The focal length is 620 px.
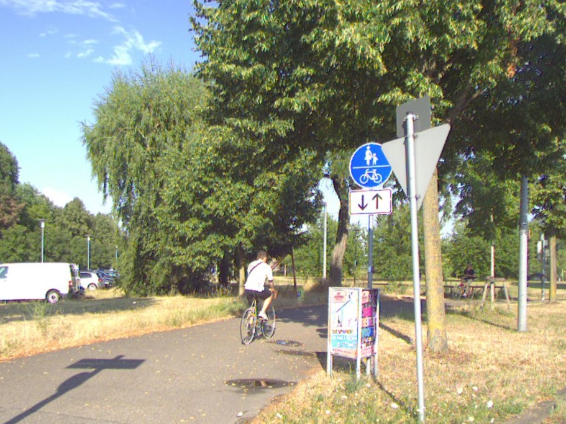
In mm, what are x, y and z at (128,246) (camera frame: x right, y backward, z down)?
(-7426, -28958, 1561)

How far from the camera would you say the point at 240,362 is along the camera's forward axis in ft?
31.1

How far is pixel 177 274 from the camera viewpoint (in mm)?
29589

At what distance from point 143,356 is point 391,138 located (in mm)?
5403

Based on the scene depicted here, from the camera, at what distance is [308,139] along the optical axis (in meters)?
11.1

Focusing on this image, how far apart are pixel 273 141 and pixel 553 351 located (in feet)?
19.9

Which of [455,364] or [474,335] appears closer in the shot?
[455,364]

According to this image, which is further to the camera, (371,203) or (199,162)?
(199,162)

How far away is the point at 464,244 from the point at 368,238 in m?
11.1

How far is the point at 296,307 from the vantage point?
20881 millimetres

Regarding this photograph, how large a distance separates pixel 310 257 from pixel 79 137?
53.0 metres

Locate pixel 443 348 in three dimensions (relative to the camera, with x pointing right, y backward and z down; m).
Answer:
(2.67, -10.54, 2.22)

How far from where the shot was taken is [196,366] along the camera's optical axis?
8.88 meters

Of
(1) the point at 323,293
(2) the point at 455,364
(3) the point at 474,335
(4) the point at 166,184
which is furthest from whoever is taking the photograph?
(1) the point at 323,293

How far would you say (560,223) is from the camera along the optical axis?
26569mm

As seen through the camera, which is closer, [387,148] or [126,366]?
[387,148]

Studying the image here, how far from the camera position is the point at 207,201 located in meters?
21.6

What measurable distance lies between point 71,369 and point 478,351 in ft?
22.3

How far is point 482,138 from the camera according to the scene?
13369 mm

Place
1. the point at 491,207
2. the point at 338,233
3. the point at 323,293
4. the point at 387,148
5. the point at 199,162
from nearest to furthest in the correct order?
1. the point at 387,148
2. the point at 491,207
3. the point at 199,162
4. the point at 323,293
5. the point at 338,233

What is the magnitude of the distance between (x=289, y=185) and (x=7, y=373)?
49.1 ft

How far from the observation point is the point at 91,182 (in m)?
27.7

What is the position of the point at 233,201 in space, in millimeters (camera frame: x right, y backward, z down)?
(-1753, -21420, -334)
